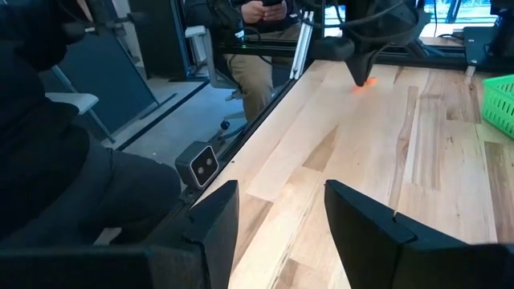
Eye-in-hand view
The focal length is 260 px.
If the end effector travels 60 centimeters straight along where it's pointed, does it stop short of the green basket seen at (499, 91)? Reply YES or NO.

NO

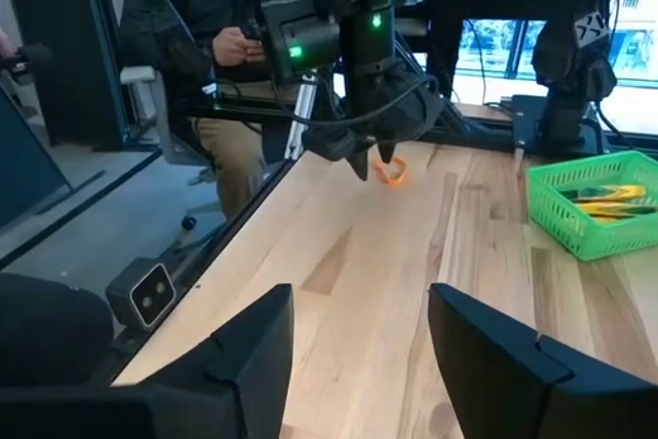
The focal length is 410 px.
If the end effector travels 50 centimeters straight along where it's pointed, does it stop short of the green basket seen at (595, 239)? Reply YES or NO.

NO

